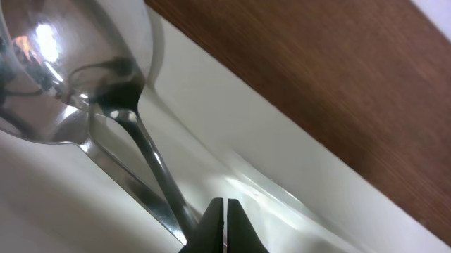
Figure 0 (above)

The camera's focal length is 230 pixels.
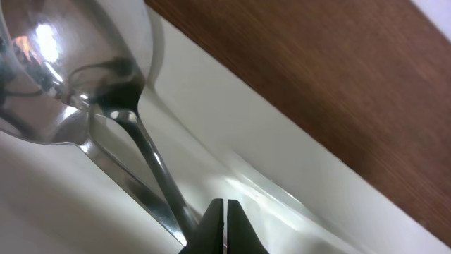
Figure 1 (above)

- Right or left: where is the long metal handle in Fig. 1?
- left
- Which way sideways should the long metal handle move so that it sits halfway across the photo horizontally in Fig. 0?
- right
